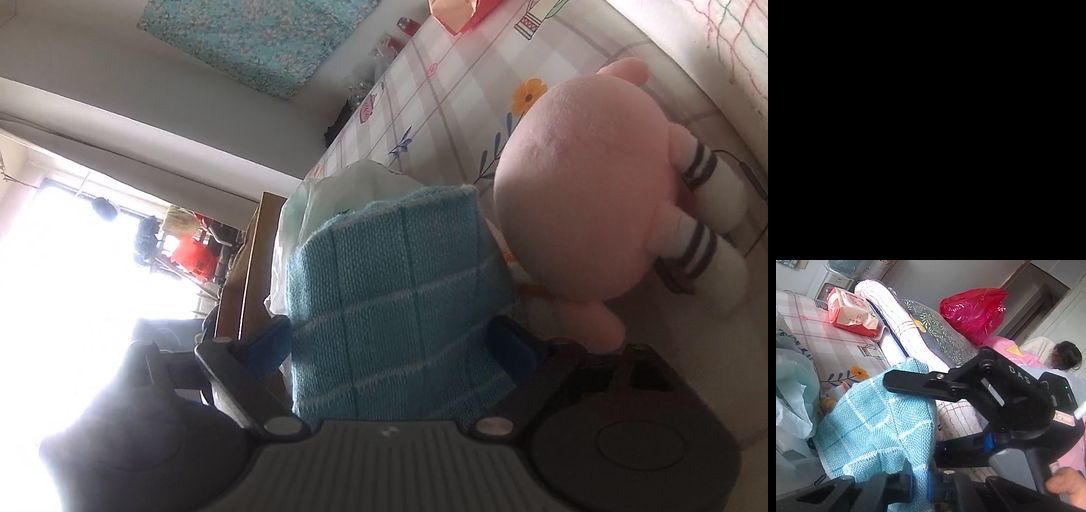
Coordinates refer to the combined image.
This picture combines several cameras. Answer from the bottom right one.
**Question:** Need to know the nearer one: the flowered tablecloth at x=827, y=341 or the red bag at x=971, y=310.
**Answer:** I'd say the flowered tablecloth.

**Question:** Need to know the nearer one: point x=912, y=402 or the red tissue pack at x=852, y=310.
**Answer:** I'd say point x=912, y=402.

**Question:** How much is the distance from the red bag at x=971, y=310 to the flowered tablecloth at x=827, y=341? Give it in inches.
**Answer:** 22.7 in

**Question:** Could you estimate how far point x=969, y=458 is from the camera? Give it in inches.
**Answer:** About 7.4 in.

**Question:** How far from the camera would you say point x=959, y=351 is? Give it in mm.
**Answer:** About 660 mm.

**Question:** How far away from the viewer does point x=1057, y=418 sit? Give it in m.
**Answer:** That's 0.146 m.

